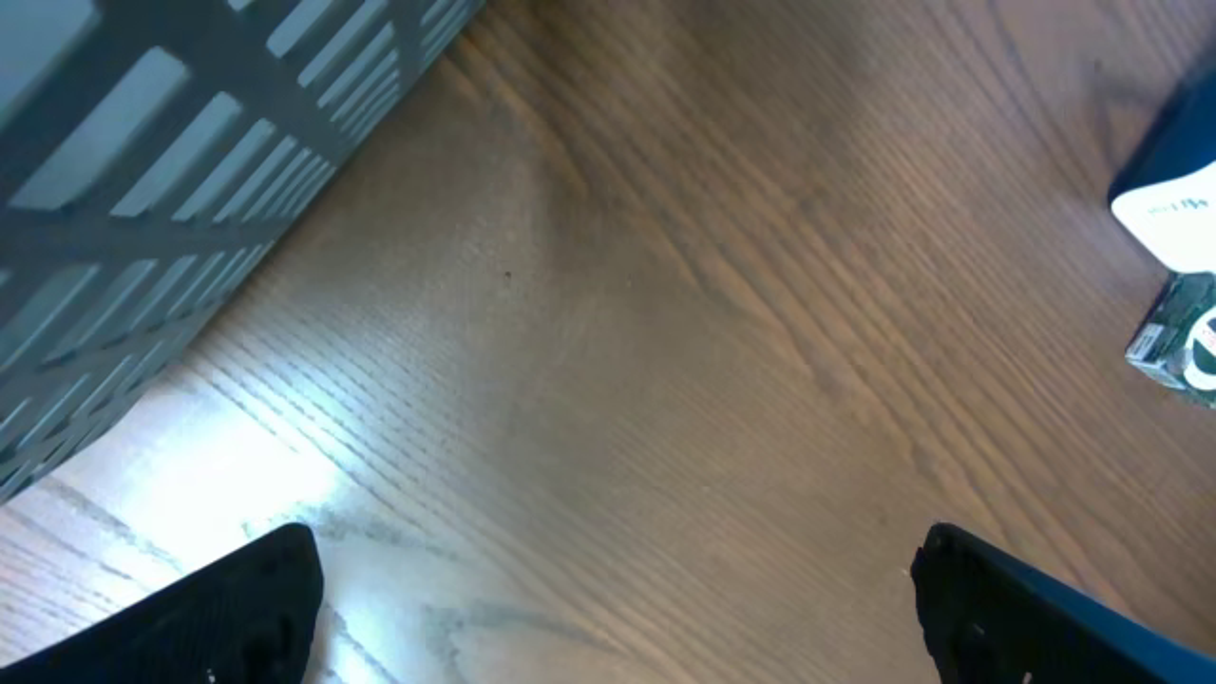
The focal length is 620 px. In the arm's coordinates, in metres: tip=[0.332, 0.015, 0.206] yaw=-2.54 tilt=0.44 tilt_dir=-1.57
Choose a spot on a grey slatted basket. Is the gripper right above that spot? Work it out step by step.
Grey slatted basket: at (192, 107)
Spot straight below the gripper: (497, 369)
Gap right in the image ≈ -0.068 m
Gap up in the image ≈ 0.074 m
Image right, in the arm's axes = (cos(yaw), sin(yaw)) = (cos(-2.54), sin(-2.54)) = (-0.824, -0.566)
Image up, in the arm's axes = (-sin(yaw), cos(yaw)) = (0.566, -0.824)
Move = gap right × image right + gap up × image up = -0.068 × (-0.824, -0.566) + 0.074 × (0.566, -0.824) = (0.098, -0.022) m
New position = tip + move = (0.332, 0.015) + (0.098, -0.022) = (0.430, -0.007) m
Distance to move = √(0.098² + (-0.022)²) = 0.100 m
Lined up (within 0.02 m)? 0.100 ≥ 0.02, so no
